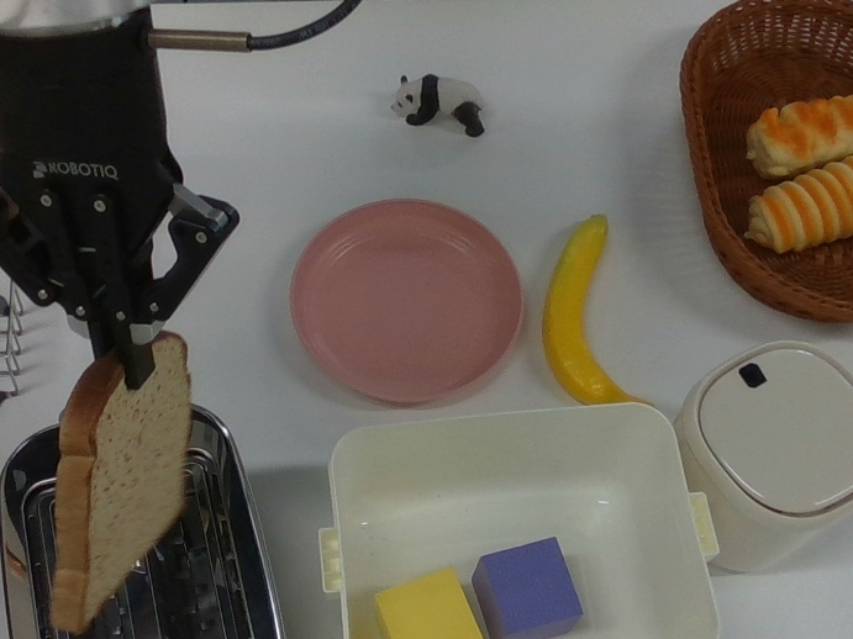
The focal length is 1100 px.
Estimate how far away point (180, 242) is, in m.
0.48
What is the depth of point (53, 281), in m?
0.52
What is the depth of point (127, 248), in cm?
48.9
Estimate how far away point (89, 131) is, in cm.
43.7
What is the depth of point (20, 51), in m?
0.42
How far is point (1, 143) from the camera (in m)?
0.45
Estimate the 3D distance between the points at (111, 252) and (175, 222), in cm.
3.1
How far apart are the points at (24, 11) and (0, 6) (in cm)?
0.8
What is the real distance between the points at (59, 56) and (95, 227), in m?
0.08
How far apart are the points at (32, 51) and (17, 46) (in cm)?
0.9
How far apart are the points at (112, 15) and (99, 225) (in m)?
0.09
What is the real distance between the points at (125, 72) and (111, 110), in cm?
1.6
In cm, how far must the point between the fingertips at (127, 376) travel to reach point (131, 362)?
2.1
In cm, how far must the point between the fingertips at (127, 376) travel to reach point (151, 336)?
3.0
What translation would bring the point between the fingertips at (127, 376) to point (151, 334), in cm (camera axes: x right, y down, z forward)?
1.5, -2.0, -1.7
